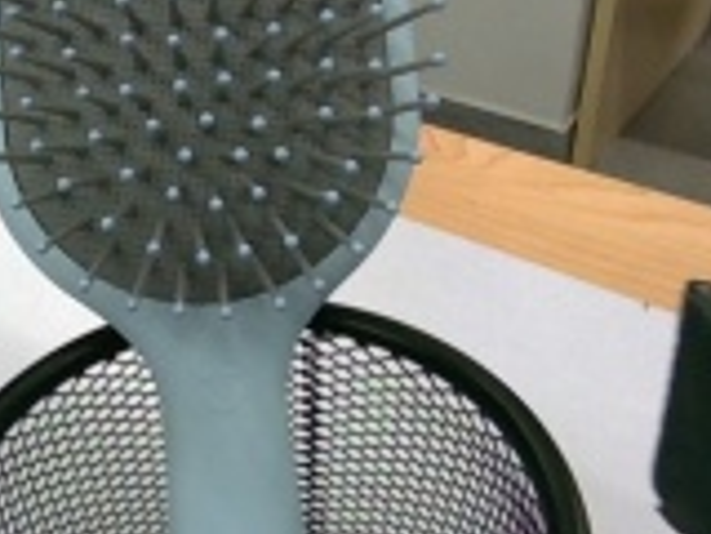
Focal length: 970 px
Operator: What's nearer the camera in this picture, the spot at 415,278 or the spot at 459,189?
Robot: The spot at 415,278.
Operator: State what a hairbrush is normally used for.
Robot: Brushing and detangling hair.
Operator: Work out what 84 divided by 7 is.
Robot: 84 divided by 7 is 12.
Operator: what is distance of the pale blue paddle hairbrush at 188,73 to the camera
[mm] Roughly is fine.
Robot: 143 mm.
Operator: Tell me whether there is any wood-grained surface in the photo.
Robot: Yes, there is a light wood-grained strip on the right side.
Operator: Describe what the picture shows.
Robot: A pale blue paddle hairbrush stands with its bristles up in a round black mesh container, with a white surface and a wood-grained strip behind it.
